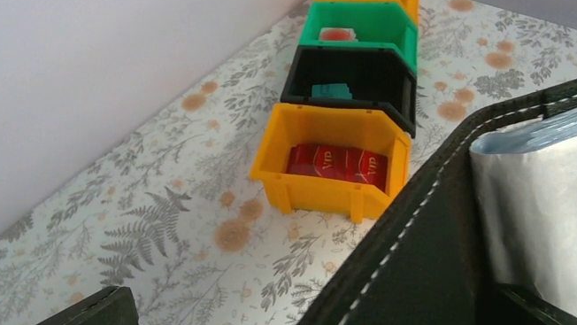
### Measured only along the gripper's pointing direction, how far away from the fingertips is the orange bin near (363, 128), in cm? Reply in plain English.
The gripper's remaining advance to be level with the orange bin near (363, 128) is 39.7 cm.

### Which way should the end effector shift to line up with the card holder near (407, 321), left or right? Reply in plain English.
To bring the tool in line with the card holder near (407, 321), nudge it right.

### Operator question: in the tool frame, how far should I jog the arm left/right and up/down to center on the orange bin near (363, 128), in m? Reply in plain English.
In gripper coordinates, pointing the fingers straight at the orange bin near (363, 128) calls for a shift of 0.063 m to the right and 0.089 m down.

